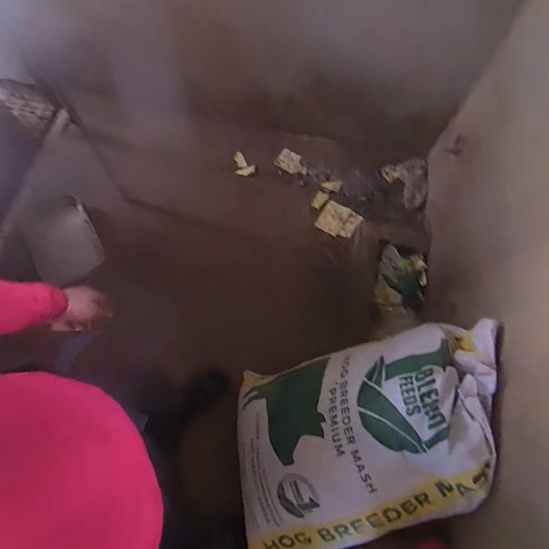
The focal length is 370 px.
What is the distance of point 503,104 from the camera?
1.366 meters

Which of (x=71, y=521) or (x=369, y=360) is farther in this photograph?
(x=369, y=360)

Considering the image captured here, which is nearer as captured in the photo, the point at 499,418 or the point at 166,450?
the point at 499,418

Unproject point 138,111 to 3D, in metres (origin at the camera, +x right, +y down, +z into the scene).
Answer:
(-0.661, -0.791, 1.786)

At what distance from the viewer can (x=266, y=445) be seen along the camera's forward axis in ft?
3.584

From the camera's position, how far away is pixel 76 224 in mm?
1610

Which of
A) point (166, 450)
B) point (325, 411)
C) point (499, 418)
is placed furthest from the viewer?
point (166, 450)

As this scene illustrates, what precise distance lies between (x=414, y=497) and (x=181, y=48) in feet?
6.066

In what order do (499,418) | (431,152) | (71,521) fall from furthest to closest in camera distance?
(431,152)
(499,418)
(71,521)

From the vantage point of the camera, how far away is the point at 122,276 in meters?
1.689

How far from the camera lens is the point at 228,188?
1.766 metres

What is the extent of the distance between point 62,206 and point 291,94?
1135 mm

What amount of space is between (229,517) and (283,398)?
1.747 ft

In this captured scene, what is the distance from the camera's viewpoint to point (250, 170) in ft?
5.735

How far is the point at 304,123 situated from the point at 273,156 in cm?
21.7

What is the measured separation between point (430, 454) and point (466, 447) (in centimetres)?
8.1

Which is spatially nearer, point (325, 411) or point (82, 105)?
point (325, 411)

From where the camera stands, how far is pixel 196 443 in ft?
4.762

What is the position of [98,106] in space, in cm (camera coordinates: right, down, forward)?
(-83.2, -79.2, 173.6)

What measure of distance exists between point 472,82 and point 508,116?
18.9cm

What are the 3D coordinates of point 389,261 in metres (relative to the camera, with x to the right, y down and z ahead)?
(0.463, -0.051, 1.477)

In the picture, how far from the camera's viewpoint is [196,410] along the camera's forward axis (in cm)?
150.5

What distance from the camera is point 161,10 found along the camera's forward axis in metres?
1.502
